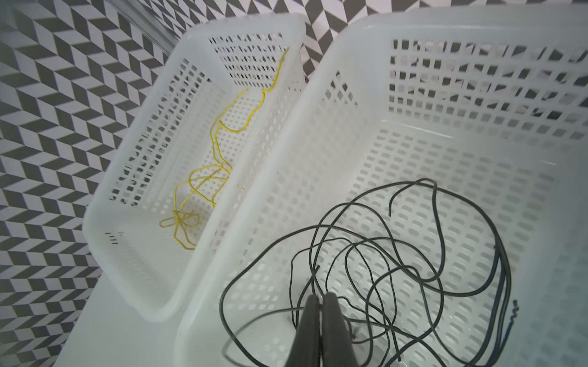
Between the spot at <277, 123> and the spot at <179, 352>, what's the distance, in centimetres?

22.8cm

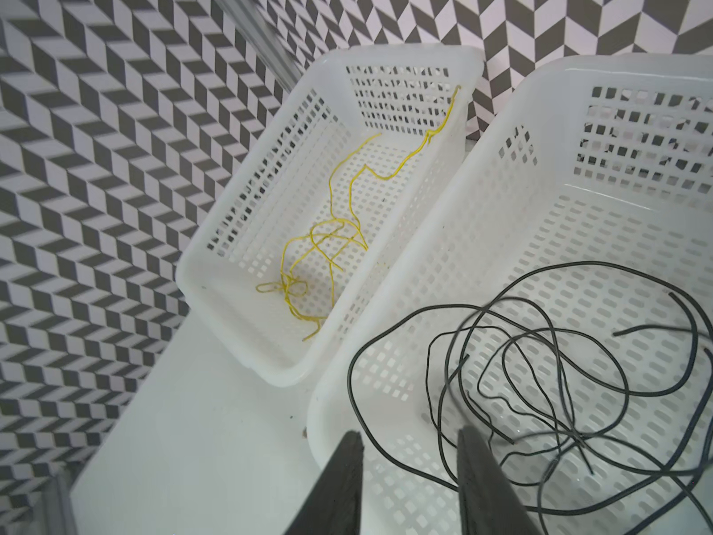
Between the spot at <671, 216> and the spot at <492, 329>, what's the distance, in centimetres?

18.1cm

